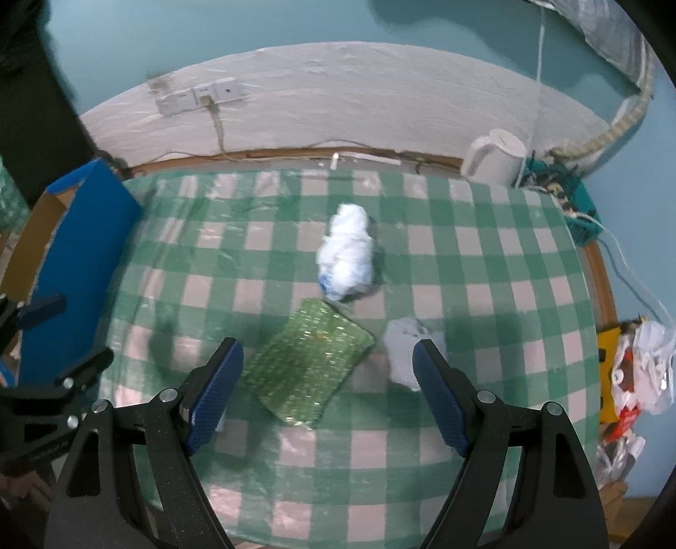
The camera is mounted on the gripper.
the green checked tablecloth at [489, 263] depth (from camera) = 0.263 metres.
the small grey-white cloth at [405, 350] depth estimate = 0.198 metres.
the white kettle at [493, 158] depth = 0.566 metres.
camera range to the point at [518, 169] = 0.560 metres.
